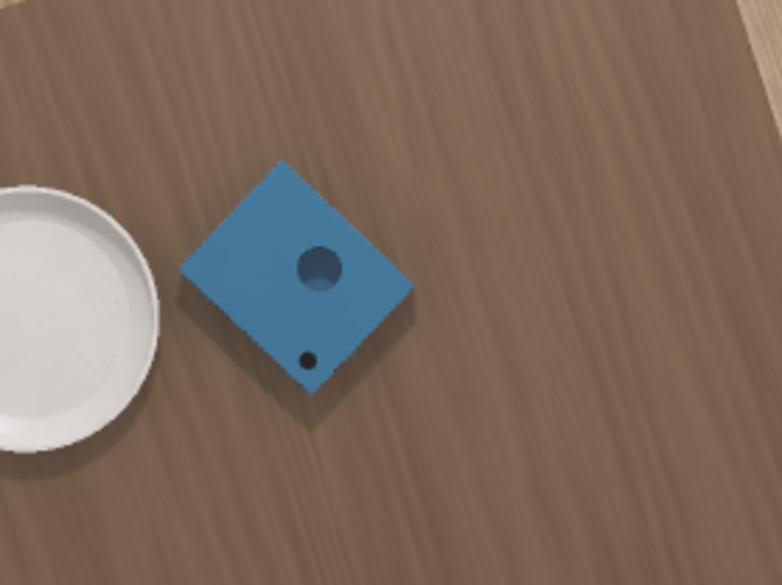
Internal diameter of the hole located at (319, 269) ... 2.2 cm
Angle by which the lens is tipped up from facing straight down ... 1°
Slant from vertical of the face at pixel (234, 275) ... 90°
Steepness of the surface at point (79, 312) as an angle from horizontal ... 0°
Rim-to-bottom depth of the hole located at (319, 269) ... 1.5 cm
